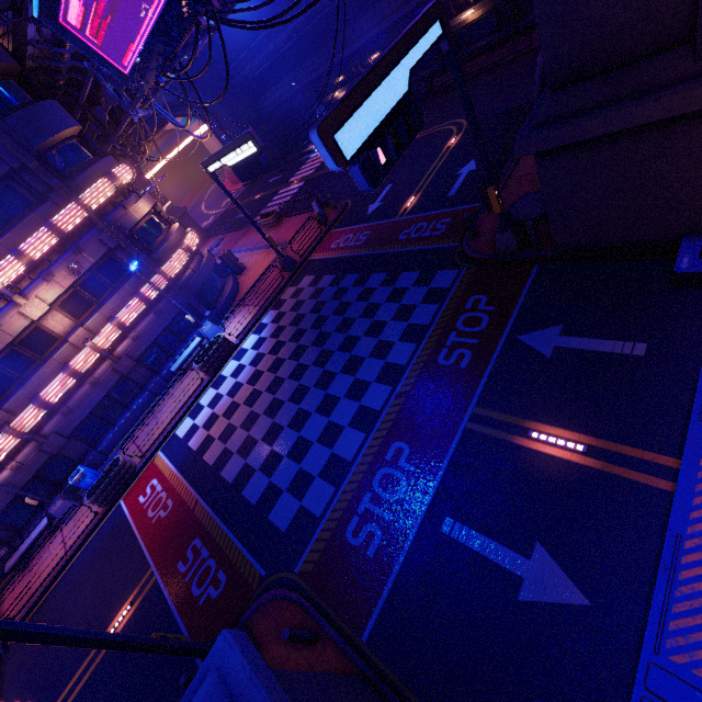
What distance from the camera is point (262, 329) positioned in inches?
768

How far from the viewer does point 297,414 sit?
44.3 feet

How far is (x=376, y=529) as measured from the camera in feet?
29.6

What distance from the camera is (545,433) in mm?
8234

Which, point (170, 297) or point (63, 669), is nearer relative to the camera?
point (63, 669)

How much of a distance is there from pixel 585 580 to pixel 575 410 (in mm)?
3468

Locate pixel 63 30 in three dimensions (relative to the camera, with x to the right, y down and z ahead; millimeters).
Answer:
(-12253, -13654, 14938)

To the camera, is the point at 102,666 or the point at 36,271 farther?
the point at 36,271

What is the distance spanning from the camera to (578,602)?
6.22m

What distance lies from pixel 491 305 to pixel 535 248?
243 centimetres

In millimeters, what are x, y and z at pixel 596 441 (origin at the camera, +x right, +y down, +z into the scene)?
(5301, 1957, 7590)

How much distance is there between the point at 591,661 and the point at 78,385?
22.6 m

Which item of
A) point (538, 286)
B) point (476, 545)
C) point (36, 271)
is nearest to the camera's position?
point (476, 545)

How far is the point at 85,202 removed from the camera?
17.0m

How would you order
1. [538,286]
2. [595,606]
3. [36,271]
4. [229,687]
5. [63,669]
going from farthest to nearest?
[36,271] → [63,669] → [538,286] → [595,606] → [229,687]

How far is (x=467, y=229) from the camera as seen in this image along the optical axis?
14859 mm

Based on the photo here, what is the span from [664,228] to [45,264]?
24290 mm

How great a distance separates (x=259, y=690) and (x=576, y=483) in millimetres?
6710

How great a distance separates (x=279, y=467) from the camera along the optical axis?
12.3 metres

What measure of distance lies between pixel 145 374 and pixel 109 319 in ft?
12.7

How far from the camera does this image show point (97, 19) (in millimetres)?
13797

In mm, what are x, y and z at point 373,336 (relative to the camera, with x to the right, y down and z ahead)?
(891, -587, 13906)

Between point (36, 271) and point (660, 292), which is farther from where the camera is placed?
point (36, 271)
